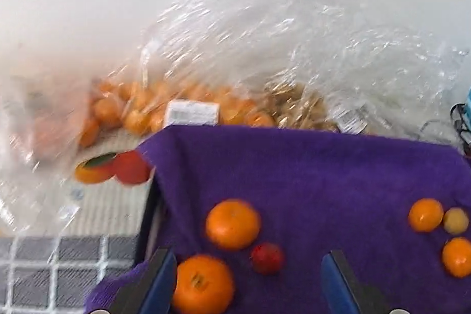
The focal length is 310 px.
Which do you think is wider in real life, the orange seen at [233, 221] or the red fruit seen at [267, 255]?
The orange
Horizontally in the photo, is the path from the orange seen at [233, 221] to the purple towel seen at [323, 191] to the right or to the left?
Right
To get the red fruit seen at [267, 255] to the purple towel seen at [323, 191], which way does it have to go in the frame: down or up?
Up
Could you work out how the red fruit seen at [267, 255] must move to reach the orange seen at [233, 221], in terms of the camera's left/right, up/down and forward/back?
2.5 cm left, 2.4 cm up and 0.9 cm forward
